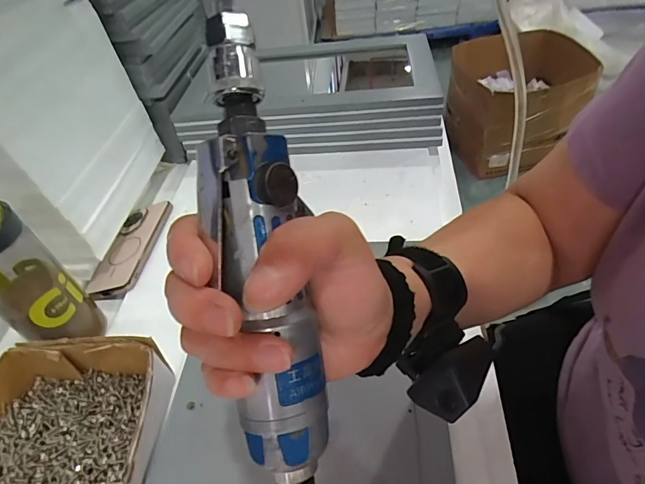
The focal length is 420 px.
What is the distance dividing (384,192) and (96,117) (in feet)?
1.480

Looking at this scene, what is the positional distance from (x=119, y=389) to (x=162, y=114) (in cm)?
48.7

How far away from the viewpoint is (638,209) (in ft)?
0.849

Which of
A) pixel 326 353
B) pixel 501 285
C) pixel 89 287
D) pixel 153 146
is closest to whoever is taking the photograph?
pixel 326 353

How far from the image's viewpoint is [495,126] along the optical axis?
5.933 ft

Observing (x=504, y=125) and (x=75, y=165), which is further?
(x=504, y=125)

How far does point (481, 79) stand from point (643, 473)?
90.14 inches

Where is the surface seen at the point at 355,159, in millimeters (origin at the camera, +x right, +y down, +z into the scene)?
(57, -141, 722)

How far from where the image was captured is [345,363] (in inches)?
8.47

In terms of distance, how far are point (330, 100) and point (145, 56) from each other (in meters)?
0.305

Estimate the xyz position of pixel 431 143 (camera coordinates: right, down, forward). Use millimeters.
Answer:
(178, -161, 691)

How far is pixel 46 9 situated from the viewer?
20.62 inches

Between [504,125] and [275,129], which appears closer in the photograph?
[275,129]

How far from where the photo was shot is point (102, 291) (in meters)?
0.552

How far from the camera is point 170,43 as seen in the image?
0.698 meters

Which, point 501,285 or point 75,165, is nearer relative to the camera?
point 501,285

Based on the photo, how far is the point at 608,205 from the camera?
276 millimetres

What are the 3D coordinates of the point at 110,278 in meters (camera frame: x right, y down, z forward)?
(-0.278, 0.048, 0.560)

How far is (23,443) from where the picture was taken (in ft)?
1.260

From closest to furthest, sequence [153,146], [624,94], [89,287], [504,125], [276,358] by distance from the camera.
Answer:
1. [276,358]
2. [624,94]
3. [89,287]
4. [153,146]
5. [504,125]

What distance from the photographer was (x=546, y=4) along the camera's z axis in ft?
7.545

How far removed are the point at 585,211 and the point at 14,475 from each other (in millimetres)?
504

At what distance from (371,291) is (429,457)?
0.747ft
